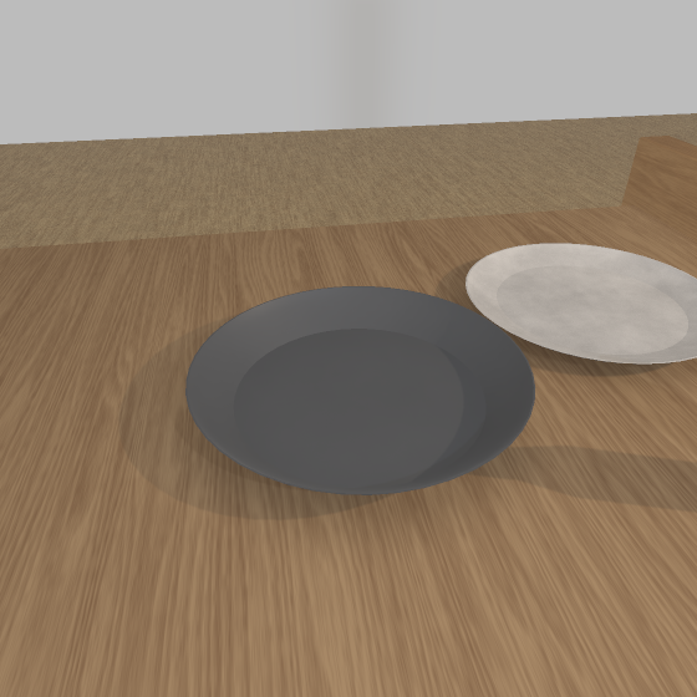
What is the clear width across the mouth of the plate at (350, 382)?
0.267m
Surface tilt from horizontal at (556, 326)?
0°
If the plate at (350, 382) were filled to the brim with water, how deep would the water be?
0.030m
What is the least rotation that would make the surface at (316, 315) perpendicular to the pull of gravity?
42°
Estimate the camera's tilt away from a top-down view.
56°
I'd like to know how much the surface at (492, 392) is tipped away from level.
40°
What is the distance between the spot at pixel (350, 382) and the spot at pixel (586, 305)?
0.276m
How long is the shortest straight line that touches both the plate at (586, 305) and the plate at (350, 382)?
0.023m
